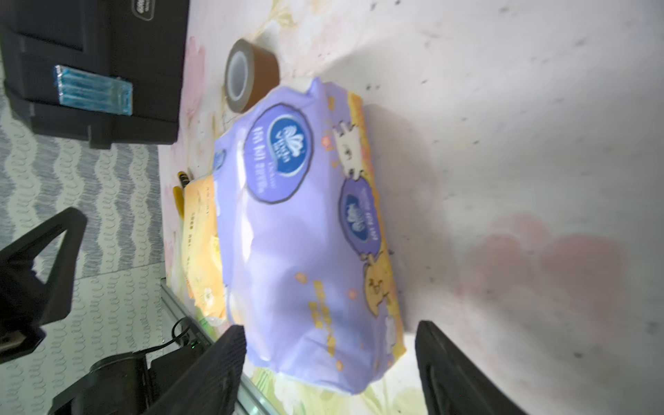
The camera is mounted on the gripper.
### Check whether the brown tape roll sits less than 10 in away from the jaw tips.
a) Yes
b) No
a

